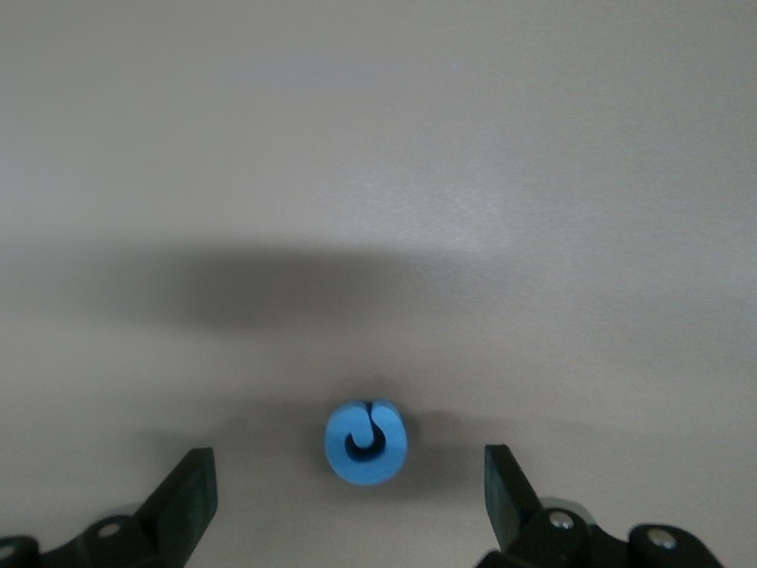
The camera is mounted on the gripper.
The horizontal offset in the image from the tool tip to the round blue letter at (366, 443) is 0.5 cm right.
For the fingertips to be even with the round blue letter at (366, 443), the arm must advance 1.1 cm.
